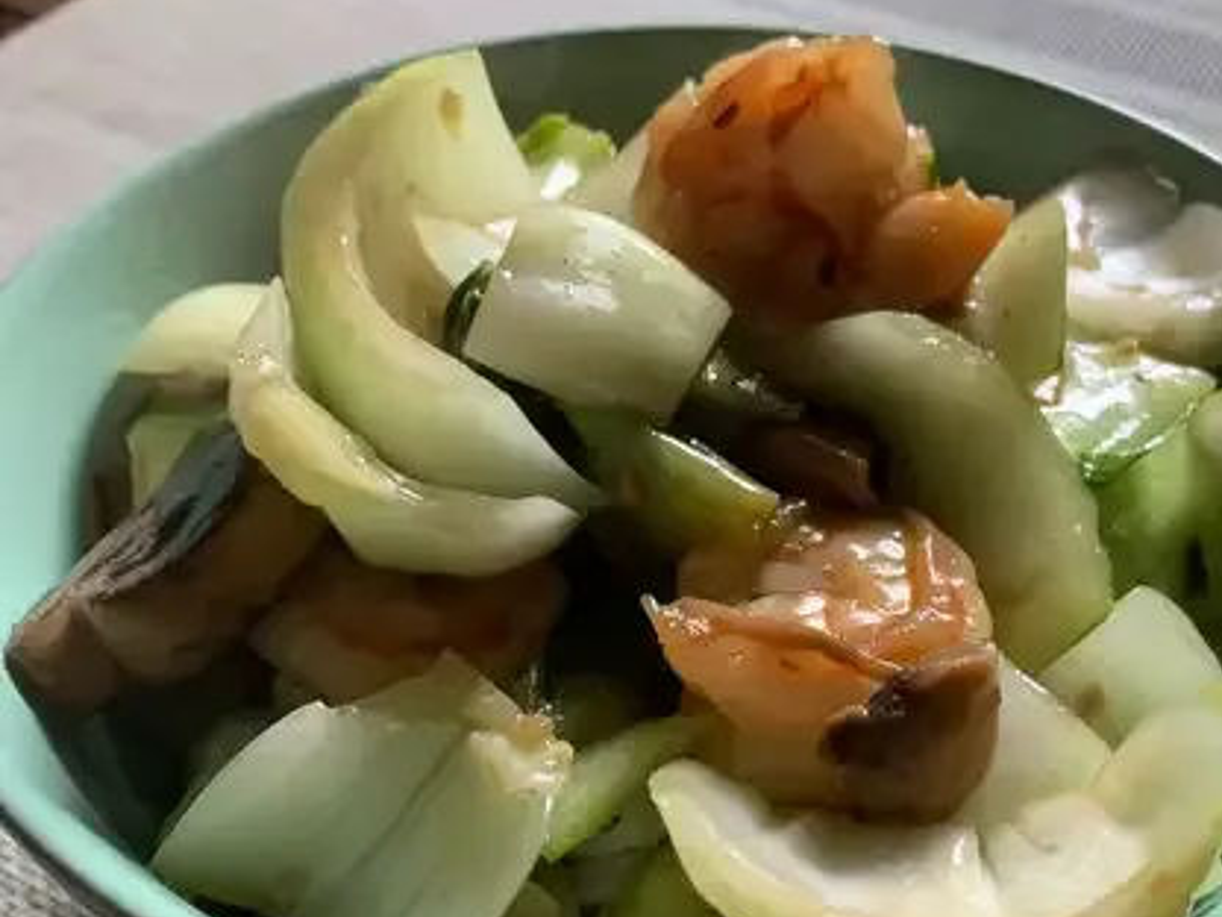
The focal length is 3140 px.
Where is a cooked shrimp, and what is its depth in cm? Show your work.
Position in the image: (809, 186)
Edges: (650, 124), (982, 257)
Apparent size = √((982 − 650)² + (257 − 124)²) = 358 px
Physical size ≈ 3.9 cm
Distance from the camera = focal length × physical size / apparent size = 3140 × 3.9 / 358 = 34.2 cm
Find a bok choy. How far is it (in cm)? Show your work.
Position in the image: (970, 880)
Edges: (712, 903), (1217, 850)
Apparent size = √((1217 − 712)² + (903 − 850)²) = 508 px
Physical size ≈ 4.8 cm
Distance from the camera = focal length × physical size / apparent size = 3140 × 4.8 / 508 = 29.7 cm
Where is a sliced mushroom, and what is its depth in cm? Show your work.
Position in the image: (165, 583)
Edges: (27, 695), (280, 489)
Apparent size = √((280 − 27)² + (695 − 489)²) = 326 px
Physical size ≈ 3.4 cm
Distance from the camera = focal length × physical size / apparent size = 3140 × 3.4 / 326 = 32.7 cm
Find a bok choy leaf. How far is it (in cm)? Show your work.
Position in the image: (967, 465)
Edges: (844, 318), (1100, 621)
Apparent size = √((1100 − 844)² + (621 − 318)²) = 397 px
Physical size ≈ 4.3 cm
Distance from the camera = focal length × physical size / apparent size = 3140 × 4.3 / 397 = 34.0 cm
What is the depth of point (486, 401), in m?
0.328
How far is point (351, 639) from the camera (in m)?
0.324
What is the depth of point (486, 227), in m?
0.359
